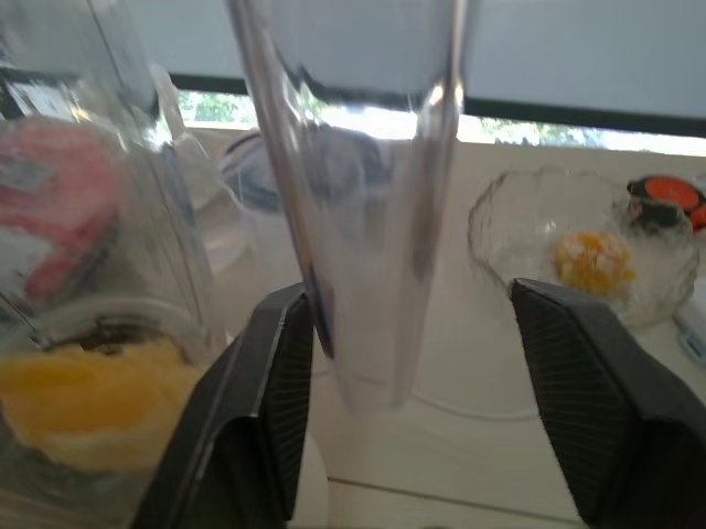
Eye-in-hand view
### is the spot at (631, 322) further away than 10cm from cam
Yes.

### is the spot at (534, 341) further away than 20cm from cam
No.

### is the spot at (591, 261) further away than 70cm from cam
No.

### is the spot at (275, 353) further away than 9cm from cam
No.

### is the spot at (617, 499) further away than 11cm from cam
No.

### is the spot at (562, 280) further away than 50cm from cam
No.

